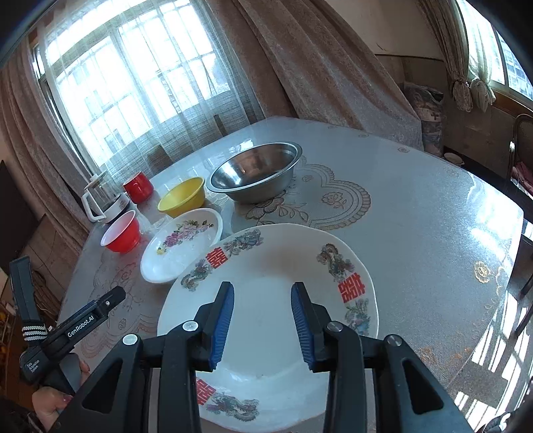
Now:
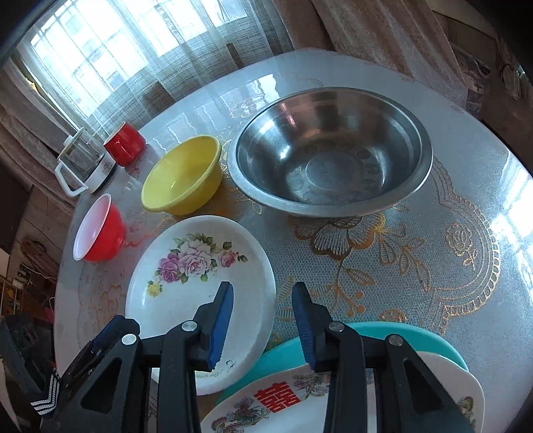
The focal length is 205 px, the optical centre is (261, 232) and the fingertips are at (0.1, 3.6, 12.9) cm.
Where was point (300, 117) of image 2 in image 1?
[244, 164]
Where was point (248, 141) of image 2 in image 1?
[218, 175]
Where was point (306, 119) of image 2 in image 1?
[247, 164]
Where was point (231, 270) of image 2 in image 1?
[205, 232]
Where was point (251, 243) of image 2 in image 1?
[216, 215]
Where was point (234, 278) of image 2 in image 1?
[207, 235]
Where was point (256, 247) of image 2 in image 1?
[218, 216]
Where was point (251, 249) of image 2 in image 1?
[215, 218]
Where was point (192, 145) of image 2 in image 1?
[187, 183]
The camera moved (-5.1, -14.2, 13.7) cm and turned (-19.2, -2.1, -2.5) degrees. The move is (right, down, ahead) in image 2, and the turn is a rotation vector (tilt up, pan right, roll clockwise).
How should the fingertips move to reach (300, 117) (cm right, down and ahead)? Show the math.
In image 1: (244, 164)
Lens distortion: too large to triangulate
Depth by eye ~ 19.7 cm
Right of the camera ~ 4.2 cm
Down from the camera ~ -12.7 cm
From the fingertips = (right, down, depth) - fingertips = (4.2, -12.7, 19.7) - (0.1, 3.6, 12.9) = (4.1, -16.3, 6.8) cm
Is that point where the fingertips would close? no
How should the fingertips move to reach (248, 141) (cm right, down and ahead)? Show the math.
In image 1: (218, 175)
Lens distortion: small
With the camera's turn undone = (218, 175) rotated by (19.2, 2.1, 2.5) degrees = (224, 89)
Parallax in y = 89 - 141 = -52 px
Pixels from centre = 89 - 232 = -143 px
Depth = (focal length * move down - pixels from centre * move ahead) / parallax = (205 * (-14.2) - (-143) * 13.7) / (-52) = (-2911 - (-1959.1)) / (-52) = -951.9 / (-52) = 18.3 cm
Right of the camera ~ -1.3 cm
Down from the camera ~ -8.7 cm
From the fingertips = (right, down, depth) - fingertips = (-1.3, -8.7, 18.3) - (0.1, 3.6, 12.9) = (-1.4, -12.3, 5.4) cm
Is that point where the fingertips would close? no
